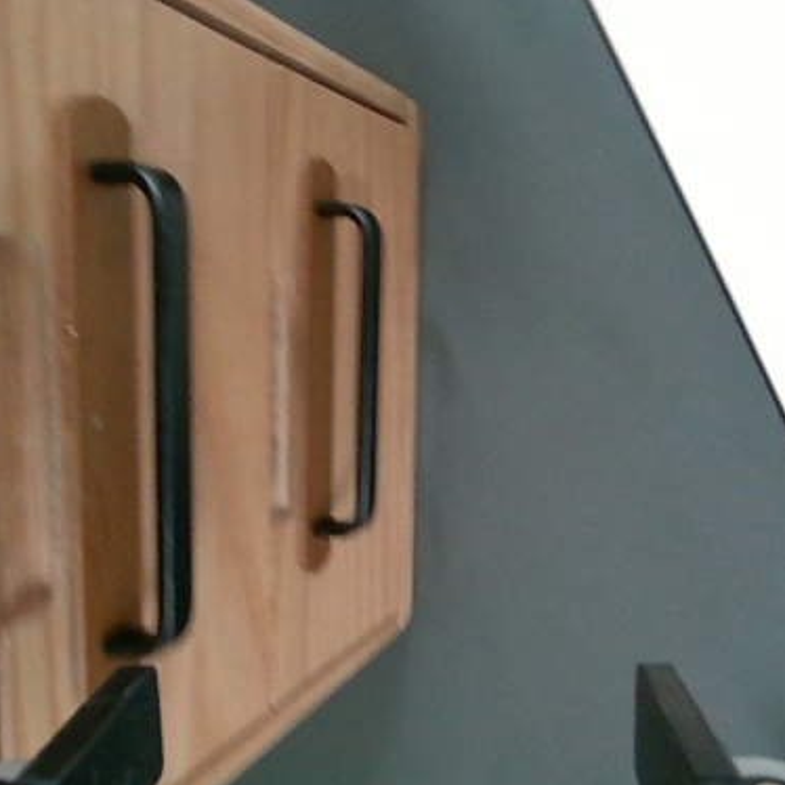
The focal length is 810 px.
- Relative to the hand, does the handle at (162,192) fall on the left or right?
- left
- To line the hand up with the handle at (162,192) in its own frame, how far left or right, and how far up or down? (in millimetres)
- left 81 mm, then up 107 mm
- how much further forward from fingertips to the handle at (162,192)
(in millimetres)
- 120 mm
